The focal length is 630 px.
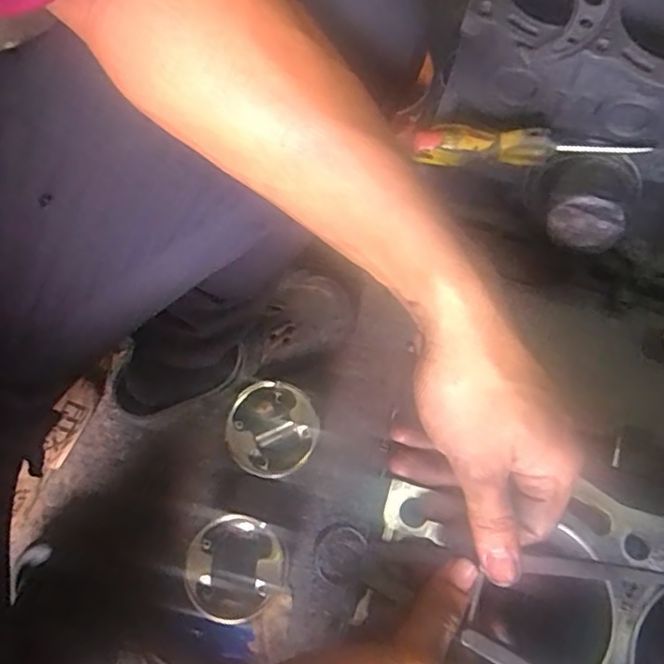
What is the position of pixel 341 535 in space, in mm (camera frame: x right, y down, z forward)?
(10, 209, 644)

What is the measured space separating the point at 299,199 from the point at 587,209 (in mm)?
319

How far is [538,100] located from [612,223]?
122 millimetres

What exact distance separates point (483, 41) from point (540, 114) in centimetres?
9.0

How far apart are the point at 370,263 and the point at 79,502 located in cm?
51.2

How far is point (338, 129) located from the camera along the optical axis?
0.273 metres

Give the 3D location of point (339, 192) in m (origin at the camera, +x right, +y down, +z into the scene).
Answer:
(0.004, -0.062, 0.279)

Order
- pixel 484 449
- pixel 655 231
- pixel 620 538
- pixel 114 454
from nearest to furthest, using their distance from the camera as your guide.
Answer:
pixel 484 449, pixel 620 538, pixel 655 231, pixel 114 454

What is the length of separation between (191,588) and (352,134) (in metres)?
0.445

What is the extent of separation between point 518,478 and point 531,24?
367 millimetres

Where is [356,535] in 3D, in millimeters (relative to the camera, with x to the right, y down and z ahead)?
(25, 208, 643)

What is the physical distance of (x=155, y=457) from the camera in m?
0.673

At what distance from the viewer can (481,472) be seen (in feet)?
0.886

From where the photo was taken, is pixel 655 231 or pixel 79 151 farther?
pixel 655 231

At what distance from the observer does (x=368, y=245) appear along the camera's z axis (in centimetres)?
28.6

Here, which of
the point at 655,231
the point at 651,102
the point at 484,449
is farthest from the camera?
the point at 655,231

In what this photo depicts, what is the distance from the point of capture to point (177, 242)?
0.383 meters

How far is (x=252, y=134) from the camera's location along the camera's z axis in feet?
0.920

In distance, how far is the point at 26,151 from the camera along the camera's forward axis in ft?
1.197

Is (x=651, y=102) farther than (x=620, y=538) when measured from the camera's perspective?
Yes

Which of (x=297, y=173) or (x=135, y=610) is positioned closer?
(x=297, y=173)

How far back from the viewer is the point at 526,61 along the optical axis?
0.485 metres

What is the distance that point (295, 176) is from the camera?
285 millimetres
